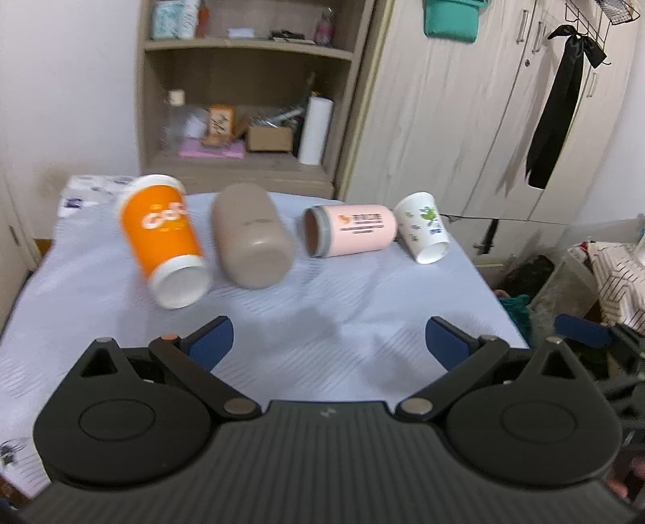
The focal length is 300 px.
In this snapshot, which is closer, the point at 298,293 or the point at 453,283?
the point at 298,293

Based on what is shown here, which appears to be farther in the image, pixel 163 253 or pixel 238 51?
pixel 238 51

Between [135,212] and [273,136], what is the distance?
1.824 feet

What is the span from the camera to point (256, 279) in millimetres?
290

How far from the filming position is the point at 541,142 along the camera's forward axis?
0.603 m

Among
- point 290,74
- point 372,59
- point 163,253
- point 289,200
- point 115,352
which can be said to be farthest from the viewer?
point 290,74

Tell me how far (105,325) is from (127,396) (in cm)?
24.0

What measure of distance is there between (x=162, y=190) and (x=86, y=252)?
0.445ft

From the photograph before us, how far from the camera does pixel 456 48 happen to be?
507mm

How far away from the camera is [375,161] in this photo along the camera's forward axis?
667 mm

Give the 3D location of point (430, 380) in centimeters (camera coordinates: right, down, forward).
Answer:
(9.9, 12.4, 25.5)

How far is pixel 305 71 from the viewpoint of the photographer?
2.579 ft

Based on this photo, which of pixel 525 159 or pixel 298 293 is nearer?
pixel 298 293

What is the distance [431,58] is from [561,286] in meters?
0.853

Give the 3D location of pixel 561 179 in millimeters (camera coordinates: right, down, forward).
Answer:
(886, -267, 853)

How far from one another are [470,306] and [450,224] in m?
0.554

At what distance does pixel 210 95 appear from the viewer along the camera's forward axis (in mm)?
766

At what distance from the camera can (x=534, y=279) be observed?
1049 millimetres

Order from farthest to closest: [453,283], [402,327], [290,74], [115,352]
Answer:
1. [290,74]
2. [453,283]
3. [402,327]
4. [115,352]

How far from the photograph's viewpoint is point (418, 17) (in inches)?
17.90

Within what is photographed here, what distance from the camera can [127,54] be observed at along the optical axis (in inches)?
25.62

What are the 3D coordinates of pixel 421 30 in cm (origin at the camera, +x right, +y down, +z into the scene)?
(19.7, -45.3, 47.5)

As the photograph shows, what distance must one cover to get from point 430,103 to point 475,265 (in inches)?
26.02
